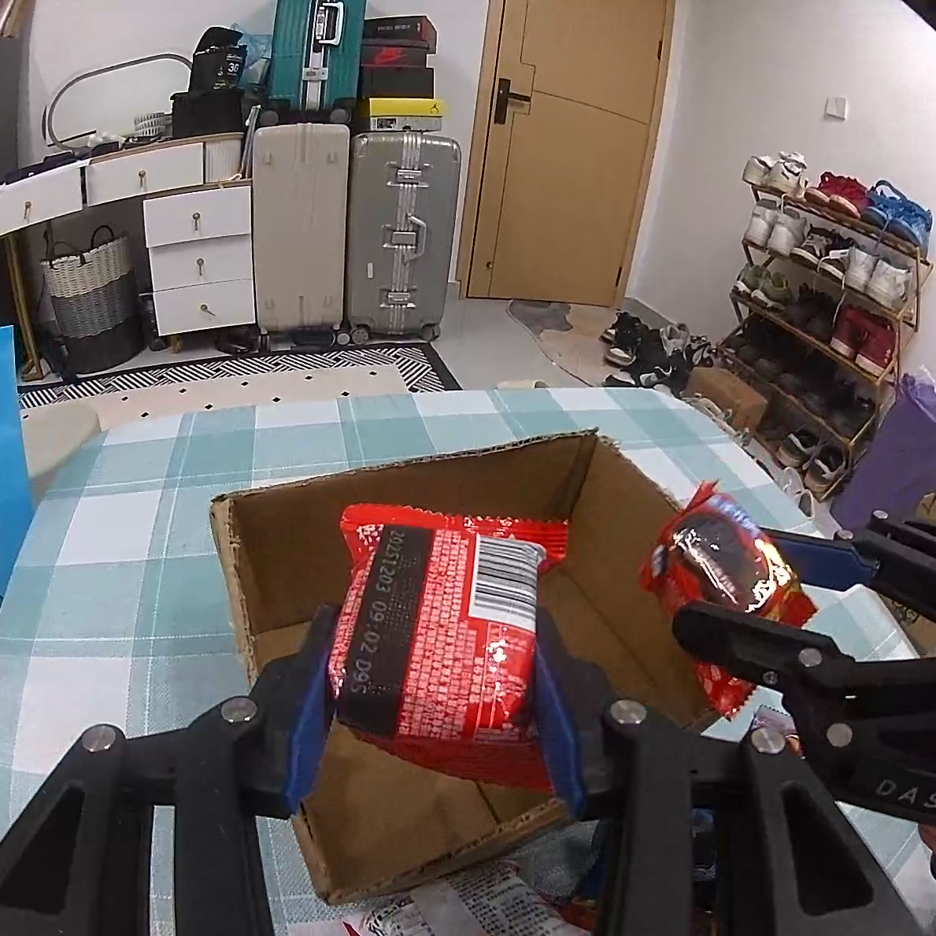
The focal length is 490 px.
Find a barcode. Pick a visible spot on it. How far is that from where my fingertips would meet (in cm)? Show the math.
Where the fingertips would meet: pixel (433, 622), depth ≈ 13.1 cm
Barcode: pixel (502, 588), depth ≈ 11.7 cm
Ahead = object depth − fingertip depth = 11.7 − 13.1 = -1.4 cm
Right of the fingertips ≈ 1.7 cm
Down from the fingertips ≈ -1.2 cm
Straight-line distance = √(ahead² + right² + down²) = √((-1.4)² + 1.7² + (-1.2)²) = 2.5 cm
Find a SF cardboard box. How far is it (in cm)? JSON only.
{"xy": [379, 826], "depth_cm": 21.7}
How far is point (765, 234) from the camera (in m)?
1.476
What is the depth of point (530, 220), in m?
2.384
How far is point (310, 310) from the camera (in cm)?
193.3
